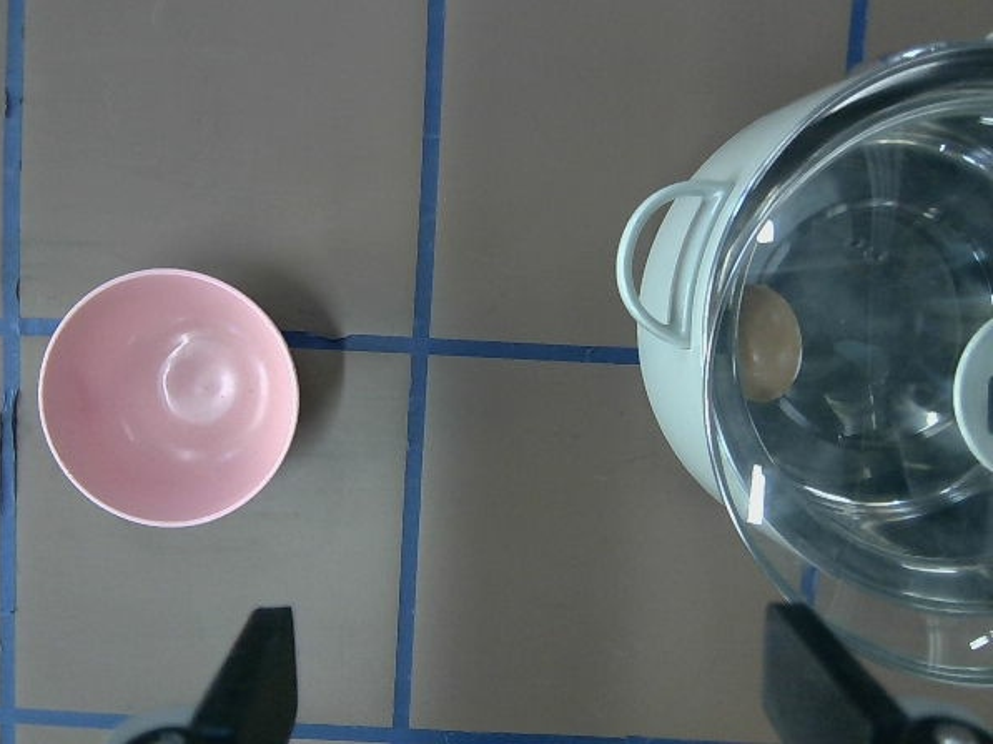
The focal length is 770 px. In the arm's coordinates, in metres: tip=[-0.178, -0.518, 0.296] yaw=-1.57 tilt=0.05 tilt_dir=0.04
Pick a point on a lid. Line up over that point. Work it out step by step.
Lid: at (850, 343)
Spot straight below the gripper: (488, 416)
Error right in the picture: about 0.197 m
Error up in the picture: about 0.043 m
Picture right, in the arm's axes = (cos(yaw), sin(yaw)) = (cos(-1.57), sin(-1.57)) = (0.001, -1.000)
Picture up, in the arm's axes = (-sin(yaw), cos(yaw)) = (1.000, 0.001)
Move = error right * picture right + error up * picture up = 0.197 * (0.001, -1.000) + 0.043 * (1.000, 0.001) = (0.043, -0.197) m
Goal = tip + move = (-0.178, -0.518) + (0.043, -0.197) = (-0.135, -0.715) m
Distance to move = sqrt(0.043^2 + (-0.197)^2) = 0.202 m
Lined up before moving (within 0.02 m)? 0.202 >= 0.02, so no
